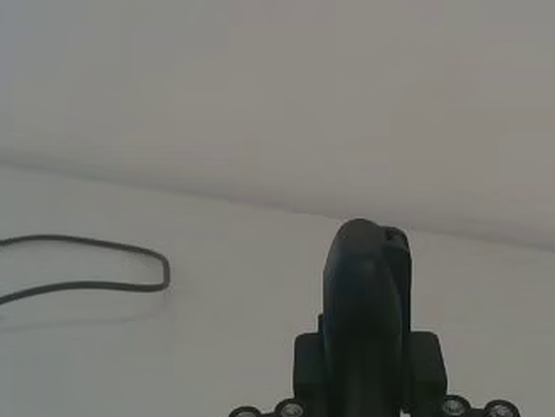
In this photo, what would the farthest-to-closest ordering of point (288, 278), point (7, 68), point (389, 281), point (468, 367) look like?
point (7, 68), point (288, 278), point (468, 367), point (389, 281)

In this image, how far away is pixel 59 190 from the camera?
0.685 m

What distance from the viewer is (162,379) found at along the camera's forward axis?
0.406 meters

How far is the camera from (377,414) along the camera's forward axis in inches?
6.00

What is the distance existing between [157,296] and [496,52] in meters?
0.319

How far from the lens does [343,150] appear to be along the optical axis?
1.955 feet

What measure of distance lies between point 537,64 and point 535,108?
3.5 centimetres

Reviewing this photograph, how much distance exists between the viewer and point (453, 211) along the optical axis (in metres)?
0.577

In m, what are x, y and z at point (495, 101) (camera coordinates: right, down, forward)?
(0.176, -0.086, 0.523)

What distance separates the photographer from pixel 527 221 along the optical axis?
1.813ft

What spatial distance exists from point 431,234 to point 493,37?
0.572ft

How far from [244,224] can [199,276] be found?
3.80 inches

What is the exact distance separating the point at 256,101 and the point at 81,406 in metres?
0.321

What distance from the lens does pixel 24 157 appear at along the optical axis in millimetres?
756

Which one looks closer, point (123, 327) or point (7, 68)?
point (123, 327)

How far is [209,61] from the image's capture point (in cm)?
61.5

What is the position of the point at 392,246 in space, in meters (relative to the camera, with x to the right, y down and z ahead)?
(0.027, 0.009, 0.152)

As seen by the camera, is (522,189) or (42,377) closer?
(42,377)

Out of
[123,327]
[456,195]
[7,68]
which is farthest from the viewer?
[7,68]

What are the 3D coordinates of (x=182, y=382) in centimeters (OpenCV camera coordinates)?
(-5.6, 10.4, 40.4)

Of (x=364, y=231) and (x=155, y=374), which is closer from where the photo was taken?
(x=364, y=231)

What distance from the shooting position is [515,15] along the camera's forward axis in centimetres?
49.0

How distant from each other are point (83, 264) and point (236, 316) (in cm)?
14.7
